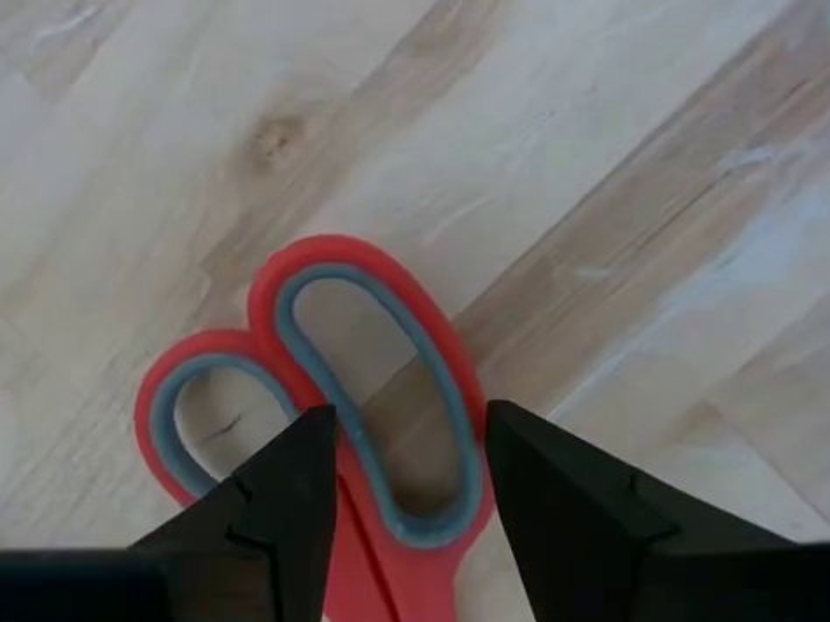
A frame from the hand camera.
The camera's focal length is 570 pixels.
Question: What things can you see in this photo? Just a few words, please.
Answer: Scissors, a wooden surface, black gripper fingers

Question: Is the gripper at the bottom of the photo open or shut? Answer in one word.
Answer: Open

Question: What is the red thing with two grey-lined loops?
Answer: It is a pair of scissors, seen from the handle end.

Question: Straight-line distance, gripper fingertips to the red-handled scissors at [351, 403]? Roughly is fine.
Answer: 19 mm.

